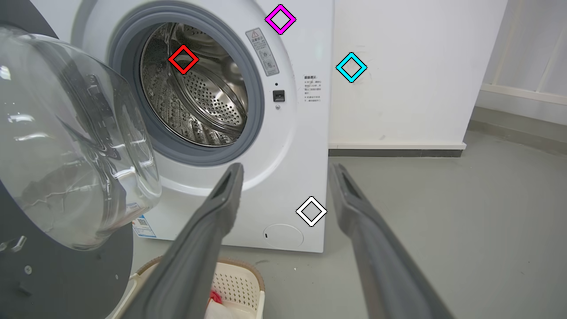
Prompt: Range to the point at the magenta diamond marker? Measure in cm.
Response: 34.2 centimetres

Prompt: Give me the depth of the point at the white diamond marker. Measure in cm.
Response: 54.8 centimetres

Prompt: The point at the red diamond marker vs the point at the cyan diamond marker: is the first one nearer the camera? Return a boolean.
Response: true

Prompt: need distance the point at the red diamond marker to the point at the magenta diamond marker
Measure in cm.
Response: 57.1 centimetres

